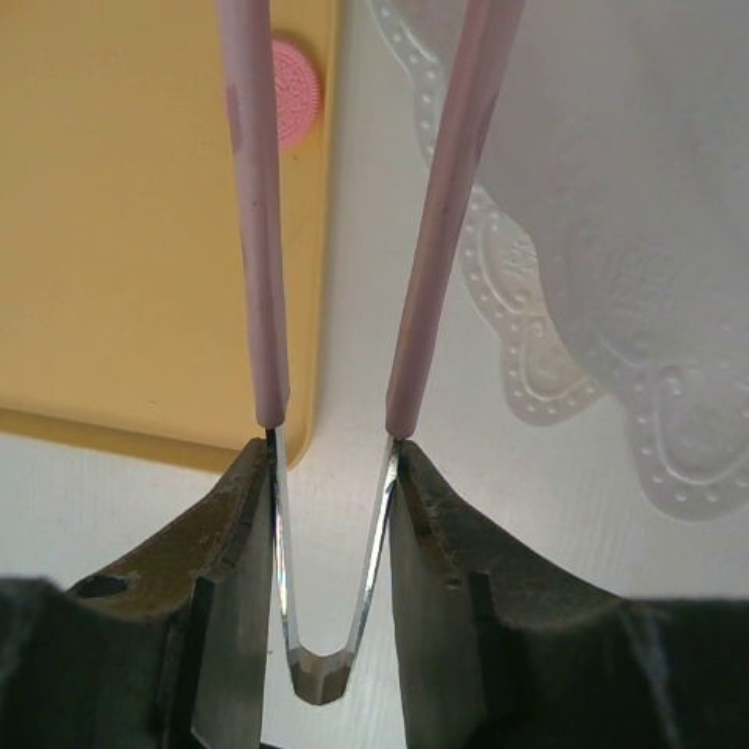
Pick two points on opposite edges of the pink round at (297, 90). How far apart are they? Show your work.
Physical size ≈ 3.7 cm
Edge pixels: (294, 46), (301, 139)
Apparent size = √((301 - 294)² + (139 - 46)²) = 93 px
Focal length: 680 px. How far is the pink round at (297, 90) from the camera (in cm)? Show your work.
Depth = focal length × physical size / apparent size = 680 × 3.7 / 93 = 27.1 cm
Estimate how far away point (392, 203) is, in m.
0.291
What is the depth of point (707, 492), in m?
0.294
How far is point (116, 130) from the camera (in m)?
0.311
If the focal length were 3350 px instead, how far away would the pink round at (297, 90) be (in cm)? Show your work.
Depth = focal length × physical size / apparent size = 3350 × 3.7 / 93 = 133.3 cm
